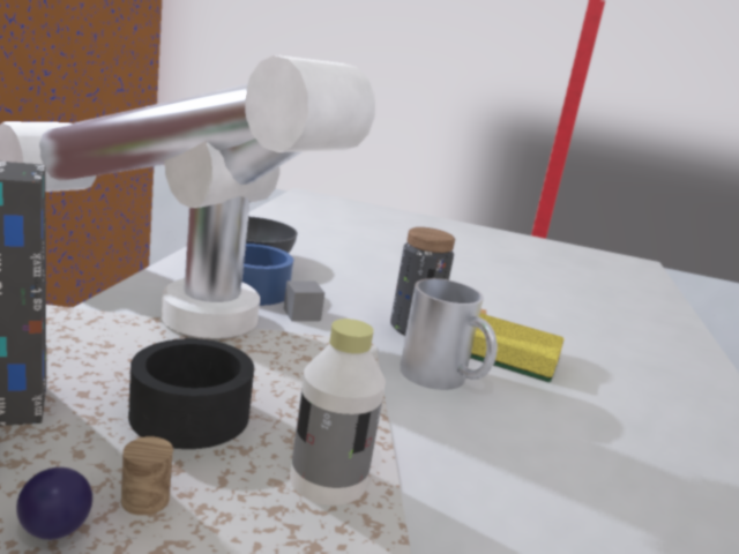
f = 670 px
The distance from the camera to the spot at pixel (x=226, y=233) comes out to 689 mm.
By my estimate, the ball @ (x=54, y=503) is 399 mm from the camera.
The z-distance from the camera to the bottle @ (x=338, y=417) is 463 mm.
